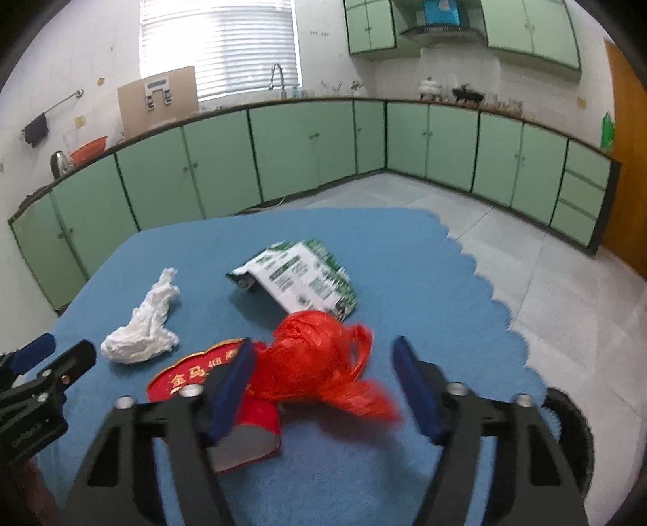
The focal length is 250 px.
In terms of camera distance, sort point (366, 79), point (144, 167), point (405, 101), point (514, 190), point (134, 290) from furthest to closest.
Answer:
1. point (366, 79)
2. point (405, 101)
3. point (514, 190)
4. point (144, 167)
5. point (134, 290)

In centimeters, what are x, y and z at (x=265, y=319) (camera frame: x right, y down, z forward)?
(-5.1, 3.8, 20.8)

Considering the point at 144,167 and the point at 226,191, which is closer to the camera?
the point at 144,167

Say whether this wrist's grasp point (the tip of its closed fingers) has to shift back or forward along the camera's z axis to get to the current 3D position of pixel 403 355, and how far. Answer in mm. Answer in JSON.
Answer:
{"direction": "back", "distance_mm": 28}

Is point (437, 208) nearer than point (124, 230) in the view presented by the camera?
No

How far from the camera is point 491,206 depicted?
1.64 meters

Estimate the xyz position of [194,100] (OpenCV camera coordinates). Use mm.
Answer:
(-883, -1190, 1203)

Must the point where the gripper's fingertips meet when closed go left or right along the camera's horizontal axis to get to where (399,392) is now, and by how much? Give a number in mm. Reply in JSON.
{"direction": "right", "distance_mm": 48}

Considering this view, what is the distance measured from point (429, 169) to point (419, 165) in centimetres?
11.8

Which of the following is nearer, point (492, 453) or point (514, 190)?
point (492, 453)

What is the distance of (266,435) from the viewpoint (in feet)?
0.34

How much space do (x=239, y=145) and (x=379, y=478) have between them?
1715 millimetres

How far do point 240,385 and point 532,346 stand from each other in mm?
1010

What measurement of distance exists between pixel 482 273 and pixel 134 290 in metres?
1.26

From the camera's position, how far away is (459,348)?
0.16 meters

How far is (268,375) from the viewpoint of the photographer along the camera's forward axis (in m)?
0.12

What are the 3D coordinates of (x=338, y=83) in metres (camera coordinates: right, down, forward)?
(0.150, -2.050, 2.077)

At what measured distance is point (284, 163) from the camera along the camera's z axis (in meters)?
1.67

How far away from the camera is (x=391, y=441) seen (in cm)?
12.0

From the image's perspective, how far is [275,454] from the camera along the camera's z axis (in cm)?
11.8

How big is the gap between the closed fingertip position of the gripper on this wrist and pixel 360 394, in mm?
33

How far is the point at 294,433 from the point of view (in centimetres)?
13.0

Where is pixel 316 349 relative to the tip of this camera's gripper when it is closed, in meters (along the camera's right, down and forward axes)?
(-0.006, 0.004, 0.004)

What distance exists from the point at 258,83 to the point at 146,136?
1182 mm

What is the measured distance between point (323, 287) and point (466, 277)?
5.64 inches

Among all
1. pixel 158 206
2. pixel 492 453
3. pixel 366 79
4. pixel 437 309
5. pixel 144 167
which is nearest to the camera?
pixel 492 453

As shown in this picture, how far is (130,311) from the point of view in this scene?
22.6 cm
